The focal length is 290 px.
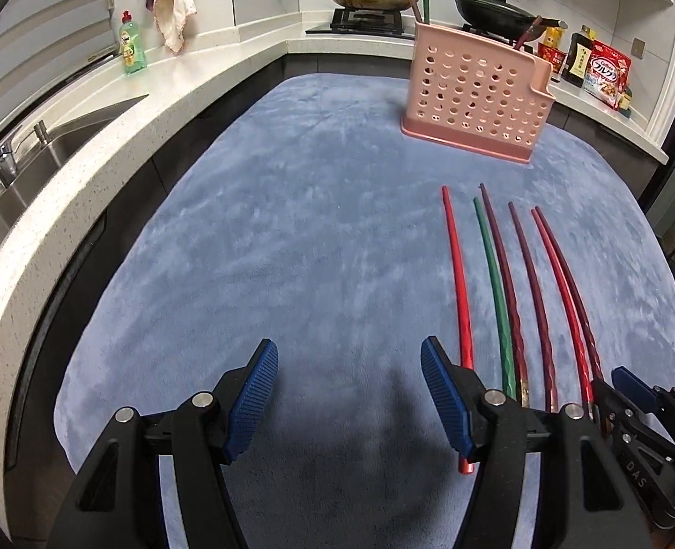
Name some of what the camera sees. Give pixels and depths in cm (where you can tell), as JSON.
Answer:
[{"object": "white counter", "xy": [88, 173]}, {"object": "green soap bottle", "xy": [132, 46]}, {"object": "chopsticks", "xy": [497, 280], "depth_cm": 19.5}, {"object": "blue cloth", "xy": [299, 243], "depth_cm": 21.6}, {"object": "sink", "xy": [28, 168]}]

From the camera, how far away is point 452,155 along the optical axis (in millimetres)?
299

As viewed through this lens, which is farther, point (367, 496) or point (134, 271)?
point (134, 271)

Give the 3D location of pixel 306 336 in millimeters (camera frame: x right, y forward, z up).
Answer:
(-19, 174, -38)

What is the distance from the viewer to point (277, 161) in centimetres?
27.8

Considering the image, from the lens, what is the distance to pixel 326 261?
0.677ft

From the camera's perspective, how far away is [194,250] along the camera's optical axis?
8.36 inches

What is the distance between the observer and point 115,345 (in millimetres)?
163

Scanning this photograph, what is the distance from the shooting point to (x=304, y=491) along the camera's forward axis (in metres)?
0.122

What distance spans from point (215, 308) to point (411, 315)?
131 mm

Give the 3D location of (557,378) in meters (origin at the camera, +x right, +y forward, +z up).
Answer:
(0.157, 0.153, -0.077)

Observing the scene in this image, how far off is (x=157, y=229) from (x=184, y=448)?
0.756 feet

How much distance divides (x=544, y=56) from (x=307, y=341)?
1.296 meters

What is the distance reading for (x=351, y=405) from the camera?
0.494 ft

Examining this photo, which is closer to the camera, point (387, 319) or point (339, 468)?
point (339, 468)

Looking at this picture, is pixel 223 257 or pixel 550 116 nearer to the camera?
pixel 223 257

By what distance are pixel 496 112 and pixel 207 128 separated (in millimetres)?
412

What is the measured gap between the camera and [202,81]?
0.328 metres
